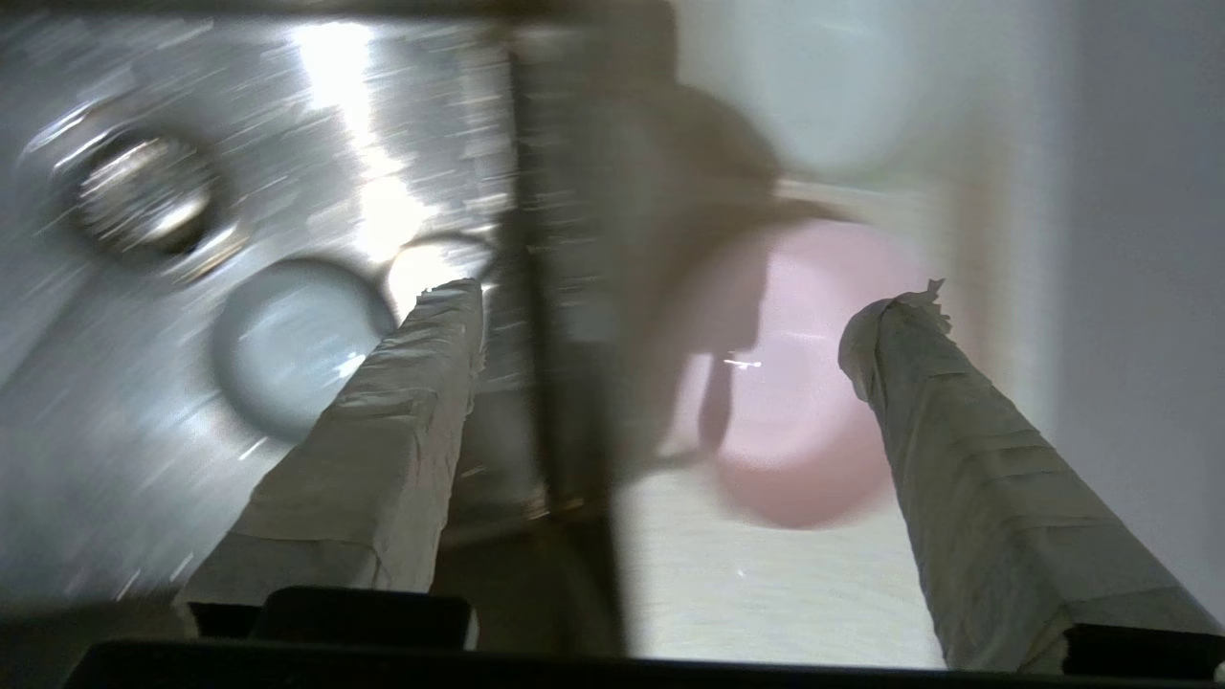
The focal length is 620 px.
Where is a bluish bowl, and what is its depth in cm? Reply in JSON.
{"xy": [288, 345], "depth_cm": 42.6}
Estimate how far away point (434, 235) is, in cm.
43.9
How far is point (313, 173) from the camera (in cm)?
41.8
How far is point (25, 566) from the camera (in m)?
0.408
